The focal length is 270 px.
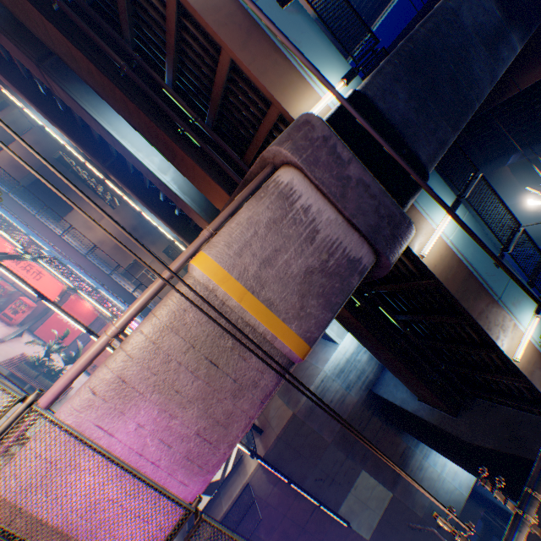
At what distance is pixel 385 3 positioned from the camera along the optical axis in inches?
639

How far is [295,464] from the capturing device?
51.2ft

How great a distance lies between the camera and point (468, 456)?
12.4 meters

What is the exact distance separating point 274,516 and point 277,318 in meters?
15.7

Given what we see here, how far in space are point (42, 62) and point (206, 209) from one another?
10.1m

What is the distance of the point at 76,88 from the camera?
43.8 ft

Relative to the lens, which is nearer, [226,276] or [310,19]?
[226,276]

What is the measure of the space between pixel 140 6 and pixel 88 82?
3.99 meters

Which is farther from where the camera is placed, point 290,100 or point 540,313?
point 540,313

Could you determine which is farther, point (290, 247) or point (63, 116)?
point (63, 116)

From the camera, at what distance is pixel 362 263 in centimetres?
651

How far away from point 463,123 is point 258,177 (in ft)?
21.8

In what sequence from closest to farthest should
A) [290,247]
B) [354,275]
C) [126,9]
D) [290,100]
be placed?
[290,247] < [354,275] < [290,100] < [126,9]

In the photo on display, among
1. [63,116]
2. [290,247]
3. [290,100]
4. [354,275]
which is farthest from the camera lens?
[63,116]

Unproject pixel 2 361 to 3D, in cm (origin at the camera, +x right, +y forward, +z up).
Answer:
(-1563, 1580, -531)

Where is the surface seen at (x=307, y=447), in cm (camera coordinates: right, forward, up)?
(216, 1589, -1040)

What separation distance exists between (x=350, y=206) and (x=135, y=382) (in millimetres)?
5777

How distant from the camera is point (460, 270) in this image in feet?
27.9

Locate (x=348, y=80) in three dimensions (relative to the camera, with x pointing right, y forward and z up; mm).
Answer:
(2177, 7531, 5284)

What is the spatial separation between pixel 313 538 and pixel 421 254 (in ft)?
58.7

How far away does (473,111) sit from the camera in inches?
324

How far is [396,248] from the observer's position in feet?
22.2

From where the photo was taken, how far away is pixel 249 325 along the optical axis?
5.61 metres
